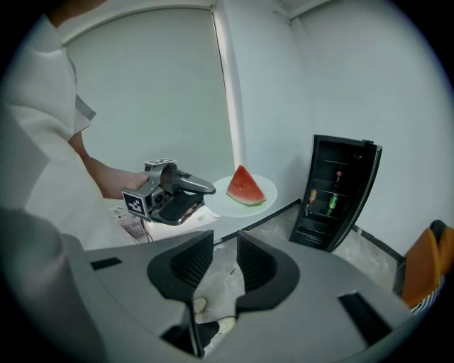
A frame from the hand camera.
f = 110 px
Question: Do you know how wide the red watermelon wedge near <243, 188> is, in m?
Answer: roughly 0.063 meters

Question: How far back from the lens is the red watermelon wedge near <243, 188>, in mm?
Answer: 188 millimeters.

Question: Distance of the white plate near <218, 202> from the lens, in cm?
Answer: About 20.1 centimeters from the camera.

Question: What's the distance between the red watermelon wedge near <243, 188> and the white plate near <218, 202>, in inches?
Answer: approx 2.2 inches

